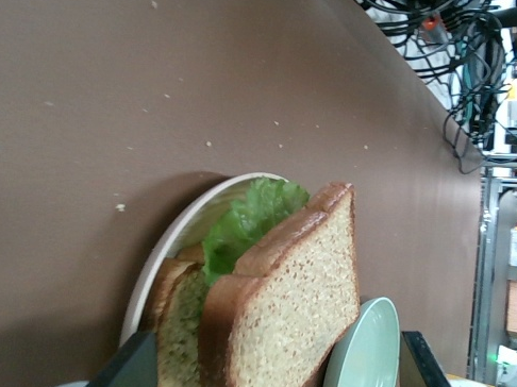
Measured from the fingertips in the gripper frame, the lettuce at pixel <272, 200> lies 1.2 centimetres to the left, 4.1 centimetres up and 11.6 centimetres forward.
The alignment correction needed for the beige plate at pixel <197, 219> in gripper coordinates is 5.3 centimetres to the left and 3.5 centimetres up.
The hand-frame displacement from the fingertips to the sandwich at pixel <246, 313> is 1.7 centimetres to the left, 0.0 centimetres up and 2.6 centimetres forward.
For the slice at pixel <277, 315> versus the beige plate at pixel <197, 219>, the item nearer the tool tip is the slice.
